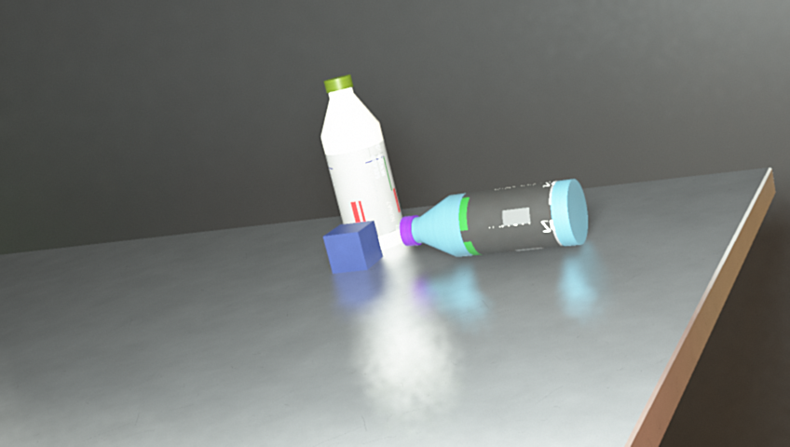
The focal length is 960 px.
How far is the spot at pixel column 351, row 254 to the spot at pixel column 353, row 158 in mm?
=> 109 millimeters.
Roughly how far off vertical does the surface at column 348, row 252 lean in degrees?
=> 0 deg.
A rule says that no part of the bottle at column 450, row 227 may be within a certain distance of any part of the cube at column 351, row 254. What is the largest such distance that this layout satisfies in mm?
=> 44 millimeters.
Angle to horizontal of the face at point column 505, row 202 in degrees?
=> 42 deg.
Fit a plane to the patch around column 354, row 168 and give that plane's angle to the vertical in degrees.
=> 0 deg.
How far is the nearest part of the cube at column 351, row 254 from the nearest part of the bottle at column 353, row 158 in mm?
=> 22 millimeters.
